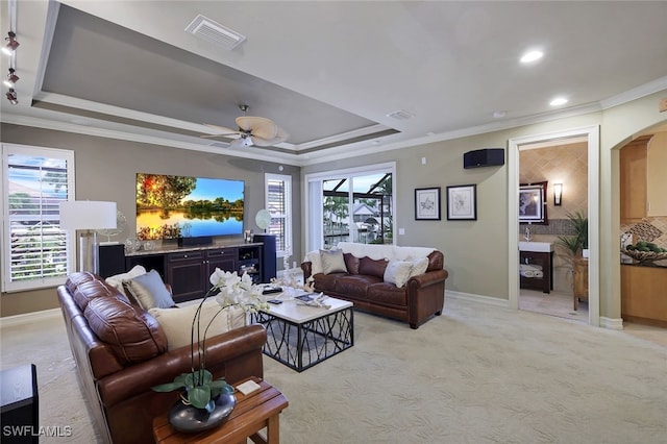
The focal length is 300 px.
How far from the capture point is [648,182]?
4.47 metres

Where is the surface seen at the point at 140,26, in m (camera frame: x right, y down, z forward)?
(-1.42, -1.44, 2.24)

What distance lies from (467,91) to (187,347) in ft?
12.0

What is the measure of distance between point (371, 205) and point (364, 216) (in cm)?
29

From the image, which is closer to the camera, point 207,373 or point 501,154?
point 207,373

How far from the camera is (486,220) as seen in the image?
190 inches

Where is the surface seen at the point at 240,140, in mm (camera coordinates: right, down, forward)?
(-1249, -1096, 4082)

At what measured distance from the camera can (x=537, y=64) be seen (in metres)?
2.86

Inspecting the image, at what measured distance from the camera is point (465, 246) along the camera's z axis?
505 centimetres

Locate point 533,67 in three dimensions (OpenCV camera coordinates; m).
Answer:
(1.91, -1.48, 2.92)

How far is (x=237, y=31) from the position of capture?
227 centimetres

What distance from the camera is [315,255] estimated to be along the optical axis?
498 centimetres

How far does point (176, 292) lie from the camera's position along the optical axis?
198 inches

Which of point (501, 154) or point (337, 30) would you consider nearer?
point (337, 30)

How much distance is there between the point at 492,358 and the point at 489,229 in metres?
2.33

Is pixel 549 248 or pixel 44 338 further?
pixel 549 248

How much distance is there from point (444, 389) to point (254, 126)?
338 centimetres

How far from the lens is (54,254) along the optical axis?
4336 millimetres

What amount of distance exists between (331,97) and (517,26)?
1.89m

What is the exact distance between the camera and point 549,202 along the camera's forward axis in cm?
578

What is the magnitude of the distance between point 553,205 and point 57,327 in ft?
26.5

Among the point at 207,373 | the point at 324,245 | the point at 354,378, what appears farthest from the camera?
the point at 324,245

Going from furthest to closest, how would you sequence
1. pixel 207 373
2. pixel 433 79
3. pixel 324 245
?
pixel 324 245 → pixel 433 79 → pixel 207 373
